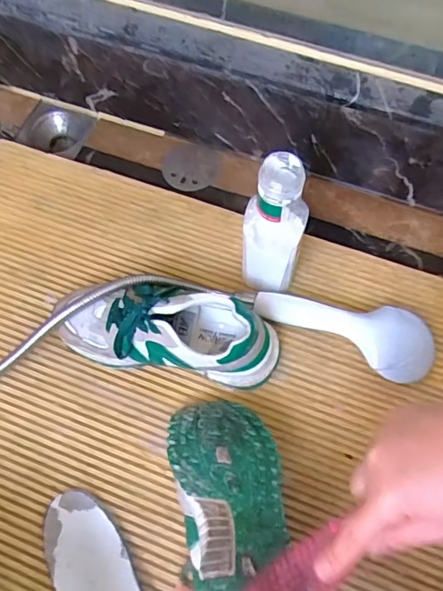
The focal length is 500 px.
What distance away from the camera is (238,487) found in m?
0.44

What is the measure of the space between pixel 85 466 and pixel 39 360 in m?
0.13

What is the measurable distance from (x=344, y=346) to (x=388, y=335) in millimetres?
52

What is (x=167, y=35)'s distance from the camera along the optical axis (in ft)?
1.86

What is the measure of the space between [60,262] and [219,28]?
332 mm

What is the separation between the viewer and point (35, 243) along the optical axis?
628 millimetres

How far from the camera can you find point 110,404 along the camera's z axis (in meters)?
0.55

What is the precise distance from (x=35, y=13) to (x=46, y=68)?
3.45 inches

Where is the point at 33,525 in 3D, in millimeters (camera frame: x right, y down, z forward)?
(-188, 230, 505)

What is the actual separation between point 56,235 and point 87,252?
0.05 metres

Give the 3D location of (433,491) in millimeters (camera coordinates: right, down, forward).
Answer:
(138, 127, 321)

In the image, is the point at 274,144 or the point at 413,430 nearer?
the point at 413,430

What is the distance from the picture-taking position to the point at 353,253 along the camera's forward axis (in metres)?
0.62

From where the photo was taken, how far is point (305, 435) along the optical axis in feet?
1.75

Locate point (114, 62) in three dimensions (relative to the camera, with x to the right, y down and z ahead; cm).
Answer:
(-13.0, -28.5, 61.2)

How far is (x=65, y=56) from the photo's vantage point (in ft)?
2.07

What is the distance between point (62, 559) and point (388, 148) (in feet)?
1.84

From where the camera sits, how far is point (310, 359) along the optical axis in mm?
566

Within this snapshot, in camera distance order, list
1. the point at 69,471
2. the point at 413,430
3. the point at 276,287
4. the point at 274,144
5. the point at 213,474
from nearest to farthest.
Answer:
the point at 413,430
the point at 213,474
the point at 69,471
the point at 276,287
the point at 274,144

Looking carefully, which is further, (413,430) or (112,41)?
(112,41)

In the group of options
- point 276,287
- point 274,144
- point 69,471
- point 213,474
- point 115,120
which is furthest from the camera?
point 115,120

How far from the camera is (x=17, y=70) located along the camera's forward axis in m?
0.69

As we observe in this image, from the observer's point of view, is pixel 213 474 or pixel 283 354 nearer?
pixel 213 474
